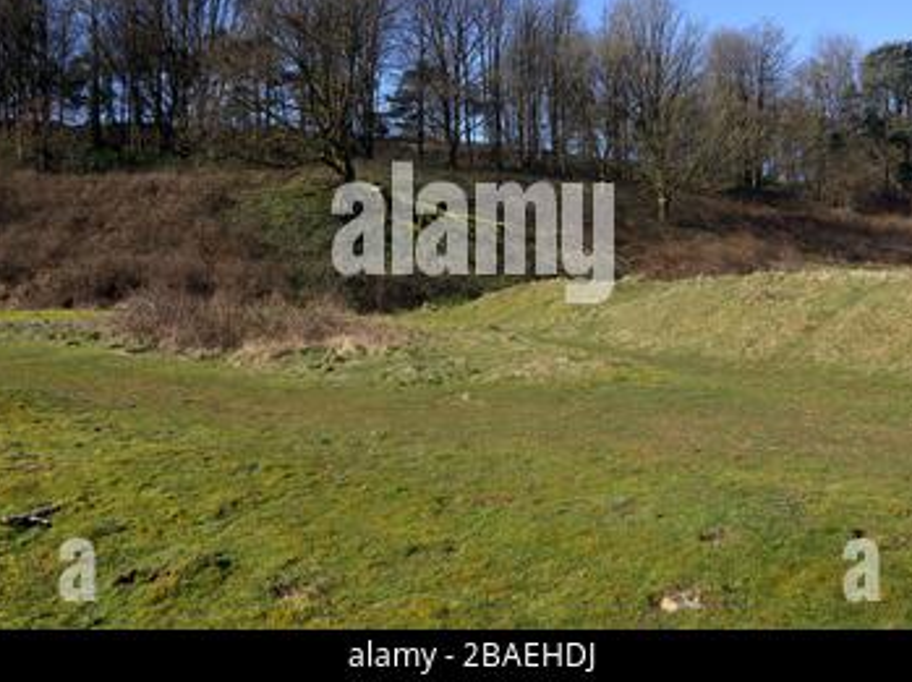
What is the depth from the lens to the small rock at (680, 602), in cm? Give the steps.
Opposite edges: (657, 605), (701, 598)
Actual size across the line of sight ≈ 34.3 cm
Size in pixels = √((701 - 657)² + (605 - 598)²) = 45 px
Focal length ≈ 1010 px
Depth = focal length · actual size / size in pixels = 1010 · 34.3 / 45 = 769.8 cm
